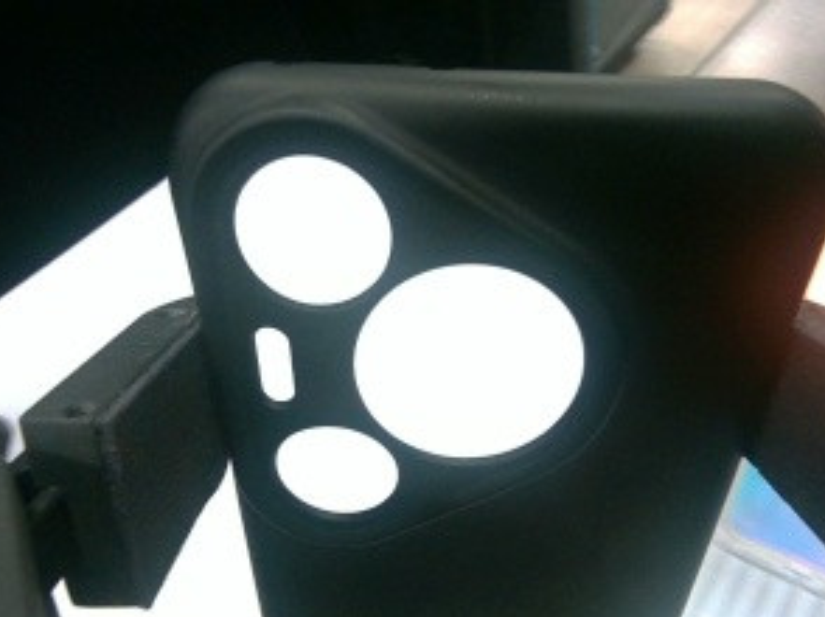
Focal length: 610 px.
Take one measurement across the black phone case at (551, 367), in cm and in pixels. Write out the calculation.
True size ~ 7.8 cm
Opposite edges: (211, 367), (778, 367)
Size in the image = 778 - 211 = 567 px
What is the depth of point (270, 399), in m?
0.09
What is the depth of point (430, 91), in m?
0.07
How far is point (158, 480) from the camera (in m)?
0.07
